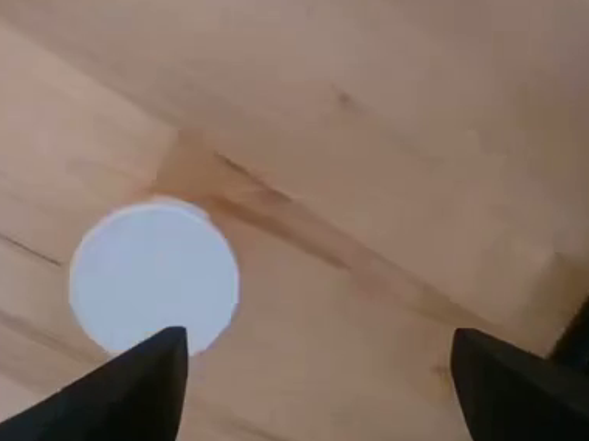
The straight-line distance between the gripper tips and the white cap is 0.05 m.
